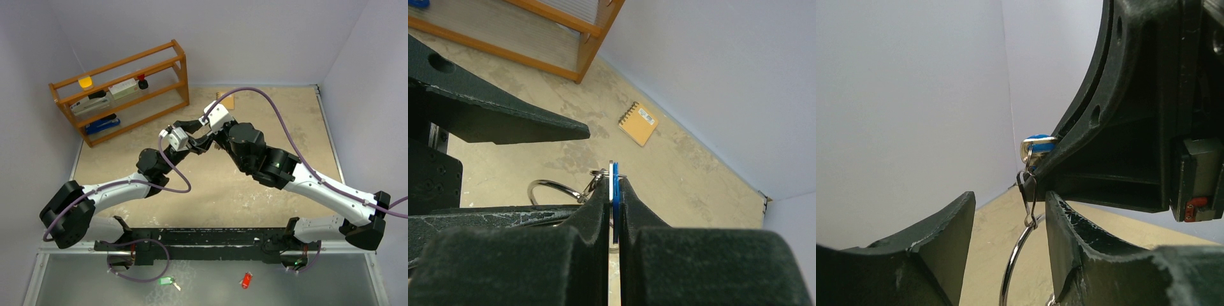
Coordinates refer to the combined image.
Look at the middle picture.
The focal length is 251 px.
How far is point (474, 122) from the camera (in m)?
0.124
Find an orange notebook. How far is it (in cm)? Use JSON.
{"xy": [637, 124], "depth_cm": 62.9}
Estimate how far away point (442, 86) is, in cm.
10.1
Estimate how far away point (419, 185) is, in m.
0.117
